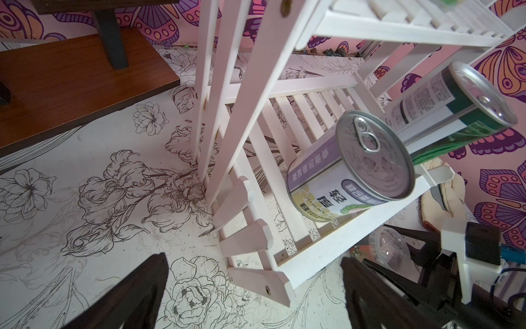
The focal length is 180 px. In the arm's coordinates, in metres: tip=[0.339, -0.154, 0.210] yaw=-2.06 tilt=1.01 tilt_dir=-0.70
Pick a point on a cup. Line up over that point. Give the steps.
Cup: pixel (388, 247)
Spot straight below the gripper: (210, 269)
Gap right in the image ≈ 0.277 m
Gap up in the image ≈ 0.029 m
Image right, in the arm's axes = (cos(yaw), sin(yaw)) = (cos(-2.06), sin(-2.06)) = (-0.470, -0.883)
Image up, in the arm's axes = (-sin(yaw), cos(yaw)) = (0.883, -0.470)
Move = gap right · image right + gap up · image up = 0.277 · (-0.470, -0.883) + 0.029 · (0.883, -0.470) = (-0.105, -0.258) m
Target = tip + move = (0.339, -0.154) + (-0.105, -0.258) = (0.234, -0.412) m
Length of the move = √((-0.105)² + (-0.258)²) = 0.279 m
Lined up to begin with (within 0.02 m)? 0.279 ≥ 0.02, so no
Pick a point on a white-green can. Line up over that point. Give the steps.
White-green can: pixel (349, 177)
Spot straight below the gripper: (210, 269)
Gap right in the image ≈ 0.069 m
Gap up in the image ≈ 0.051 m
Image right, in the arm's axes = (cos(yaw), sin(yaw)) = (cos(-2.06), sin(-2.06)) = (-0.470, -0.883)
Image up, in the arm's axes = (-sin(yaw), cos(yaw)) = (0.883, -0.470)
Move = gap right · image right + gap up · image up = 0.069 · (-0.470, -0.883) + 0.051 · (0.883, -0.470) = (0.013, -0.085) m
Target = tip + move = (0.339, -0.154) + (0.013, -0.085) = (0.352, -0.239) m
Length of the move = √(0.013² + (-0.085)²) = 0.086 m
Lined up to begin with (within 0.02 m)? 0.086 ≥ 0.02, so no
